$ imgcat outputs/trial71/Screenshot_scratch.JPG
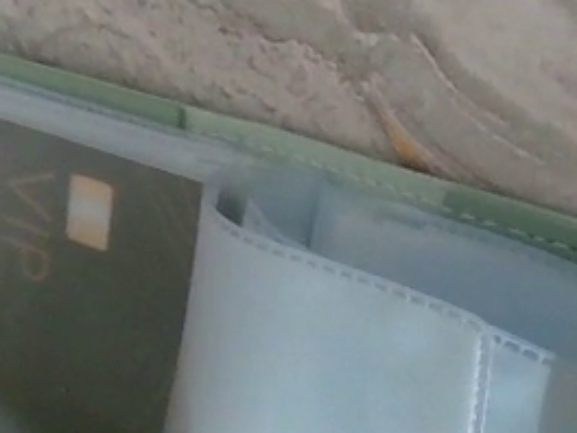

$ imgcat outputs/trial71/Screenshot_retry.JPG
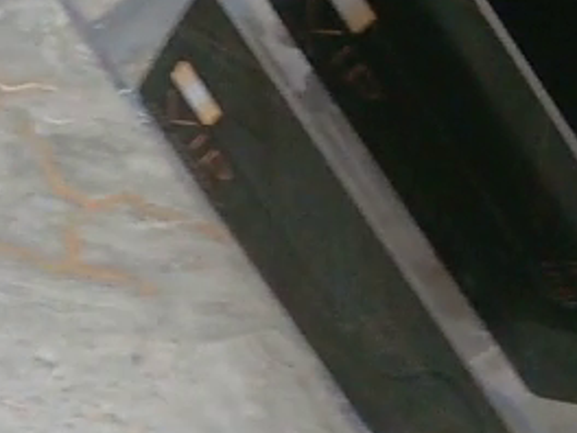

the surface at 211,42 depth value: 13.6 cm.
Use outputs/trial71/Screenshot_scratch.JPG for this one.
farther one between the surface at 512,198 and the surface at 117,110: The surface at 117,110.
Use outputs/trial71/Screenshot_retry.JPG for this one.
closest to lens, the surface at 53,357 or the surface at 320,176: The surface at 320,176.
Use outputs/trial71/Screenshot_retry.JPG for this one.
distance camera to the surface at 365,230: 13.2 cm.
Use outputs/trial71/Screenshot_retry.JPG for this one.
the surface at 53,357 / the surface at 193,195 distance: 4.6 cm.
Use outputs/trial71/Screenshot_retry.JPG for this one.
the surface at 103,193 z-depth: 17.8 cm.
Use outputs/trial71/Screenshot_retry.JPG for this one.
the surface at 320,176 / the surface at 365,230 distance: 1.1 cm.
